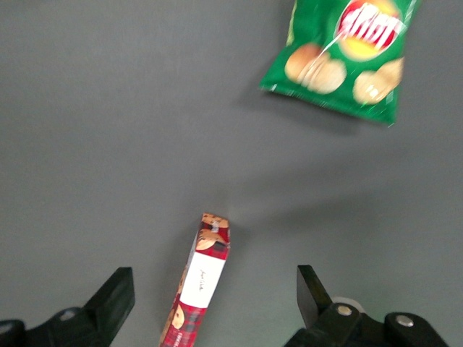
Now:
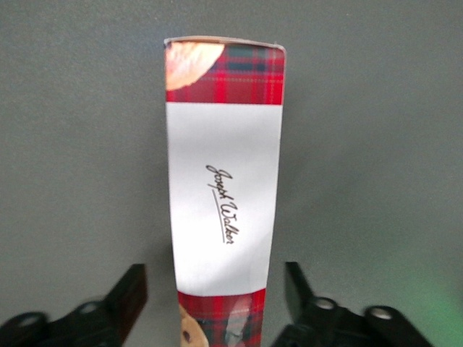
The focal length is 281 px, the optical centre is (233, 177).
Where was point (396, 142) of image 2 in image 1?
[280, 263]
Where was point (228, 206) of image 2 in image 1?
[200, 280]
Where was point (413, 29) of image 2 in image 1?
[294, 224]
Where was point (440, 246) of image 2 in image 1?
[292, 313]
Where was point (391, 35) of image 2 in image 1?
[285, 224]
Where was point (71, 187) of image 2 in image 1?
[141, 242]
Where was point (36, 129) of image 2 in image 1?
[136, 218]
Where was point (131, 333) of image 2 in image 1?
[140, 310]
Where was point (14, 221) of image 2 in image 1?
[112, 248]
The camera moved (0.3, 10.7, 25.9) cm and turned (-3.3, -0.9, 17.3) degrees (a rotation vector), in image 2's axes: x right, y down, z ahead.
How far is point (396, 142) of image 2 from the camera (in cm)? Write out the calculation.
In image 1: (280, 263)
Lens distortion: small
Corrected for the turn = (280, 263) rotated by (3.3, 0.9, -17.3) degrees = (305, 228)
Disparity in x = 305 − 396 = -91 px
Pixels from centre = 305 − 233 = 72 px
Depth = (focal length × move right − pixels from centre × move ahead) ÷ disparity = (281 × 0.3 − 72 × 25.9) ÷ (-91) = (84.3 − 1864.8) ÷ (-91) = -1780.5 ÷ (-91) = 19.6 cm
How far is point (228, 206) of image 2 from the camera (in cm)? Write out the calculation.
In image 1: (200, 280)
Lens distortion: small
Corrected for the turn = (200, 280) rotated by (3.3, 0.9, -17.3) degrees = (234, 266)
Disparity in y = 266 − 206 = 60 px
Pixels from centre = 266 − 177 = 89 px
Depth = (focal length × move down − pixels from centre × move ahead) ÷ disparity = (281 × 10.7 − 89 × 25.9) ÷ 60 = (3006.7 − 2305.1) ÷ 60 = 701.6 ÷ 60 = 11.7 cm
